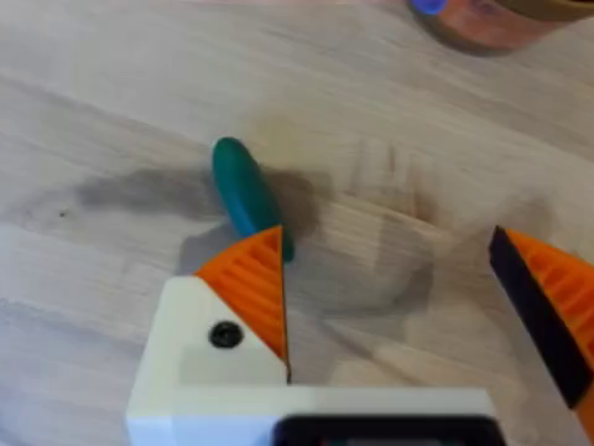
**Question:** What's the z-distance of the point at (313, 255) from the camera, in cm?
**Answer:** about 32.6 cm

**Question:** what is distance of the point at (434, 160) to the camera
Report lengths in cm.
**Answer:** about 34.6 cm

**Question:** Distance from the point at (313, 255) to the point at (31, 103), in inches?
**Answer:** about 8.4 in

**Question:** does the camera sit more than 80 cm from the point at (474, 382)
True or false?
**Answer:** false

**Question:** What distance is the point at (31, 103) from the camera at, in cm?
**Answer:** about 28.9 cm

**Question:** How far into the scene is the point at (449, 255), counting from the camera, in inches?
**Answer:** about 13.7 in

